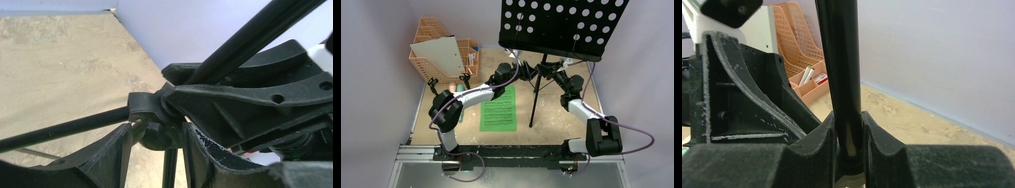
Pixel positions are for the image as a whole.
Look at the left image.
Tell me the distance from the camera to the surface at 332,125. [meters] ~0.132 metres.
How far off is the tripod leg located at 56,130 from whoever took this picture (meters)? ~0.161 metres.
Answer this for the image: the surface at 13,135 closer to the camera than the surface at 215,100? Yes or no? No.
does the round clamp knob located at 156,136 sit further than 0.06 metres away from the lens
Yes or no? Yes.
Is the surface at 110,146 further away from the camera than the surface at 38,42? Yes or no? No.
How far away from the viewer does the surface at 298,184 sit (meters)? ~0.030 metres.
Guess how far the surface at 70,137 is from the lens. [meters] ~0.336 metres.
